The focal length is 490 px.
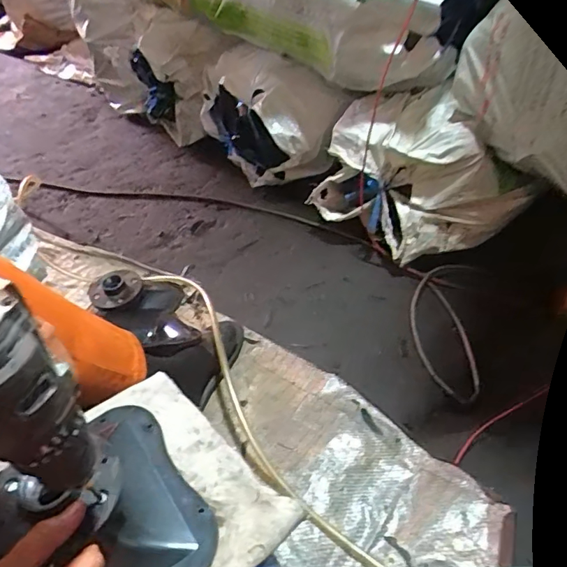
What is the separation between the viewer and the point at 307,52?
40.27 inches

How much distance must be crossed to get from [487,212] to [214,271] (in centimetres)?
56.0

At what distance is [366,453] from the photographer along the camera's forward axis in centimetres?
71.6

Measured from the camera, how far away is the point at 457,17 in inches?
32.63

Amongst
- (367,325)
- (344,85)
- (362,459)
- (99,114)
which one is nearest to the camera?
(362,459)

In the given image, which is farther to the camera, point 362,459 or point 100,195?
point 100,195

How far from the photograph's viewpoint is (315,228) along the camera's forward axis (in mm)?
1127

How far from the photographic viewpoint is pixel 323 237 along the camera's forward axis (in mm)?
1108

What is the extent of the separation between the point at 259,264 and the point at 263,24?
500 millimetres

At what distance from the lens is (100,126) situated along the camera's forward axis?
1685 millimetres

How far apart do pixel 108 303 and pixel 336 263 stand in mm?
455

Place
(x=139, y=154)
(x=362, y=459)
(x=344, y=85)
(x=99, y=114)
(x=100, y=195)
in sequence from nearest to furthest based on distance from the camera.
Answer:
(x=362, y=459) → (x=344, y=85) → (x=100, y=195) → (x=139, y=154) → (x=99, y=114)

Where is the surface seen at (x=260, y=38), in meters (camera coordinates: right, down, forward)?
(-0.050, -0.544, 1.089)

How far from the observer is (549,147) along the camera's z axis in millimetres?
726

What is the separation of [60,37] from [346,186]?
1.951m

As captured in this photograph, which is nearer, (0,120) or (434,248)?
(434,248)

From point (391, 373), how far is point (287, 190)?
0.556 metres

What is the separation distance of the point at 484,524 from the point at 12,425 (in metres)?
0.595

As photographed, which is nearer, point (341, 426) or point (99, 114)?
point (341, 426)

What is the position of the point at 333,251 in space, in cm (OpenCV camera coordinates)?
(10.8, -6.9, 106.2)

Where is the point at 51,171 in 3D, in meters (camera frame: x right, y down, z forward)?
(-0.695, -0.336, 1.472)

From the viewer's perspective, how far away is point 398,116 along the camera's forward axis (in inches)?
38.41

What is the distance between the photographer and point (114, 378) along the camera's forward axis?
619 millimetres
